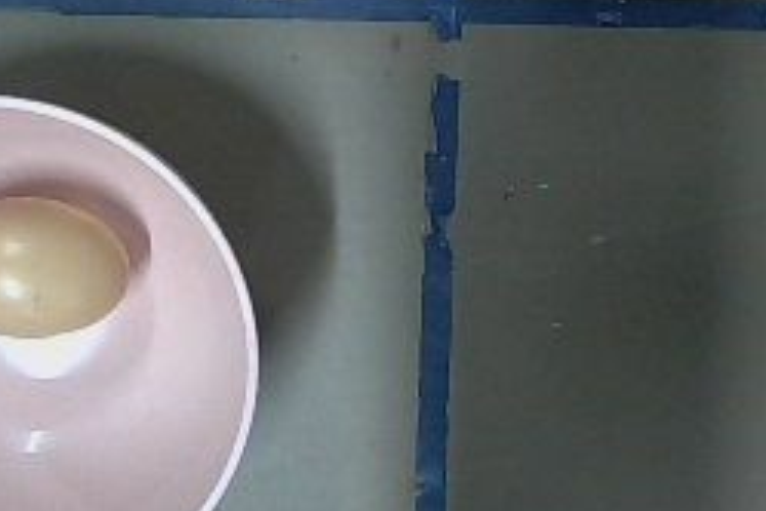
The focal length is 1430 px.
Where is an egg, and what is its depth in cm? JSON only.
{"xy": [29, 269], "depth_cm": 42.1}
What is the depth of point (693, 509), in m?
0.472
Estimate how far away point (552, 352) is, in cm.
46.5
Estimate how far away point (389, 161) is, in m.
0.457
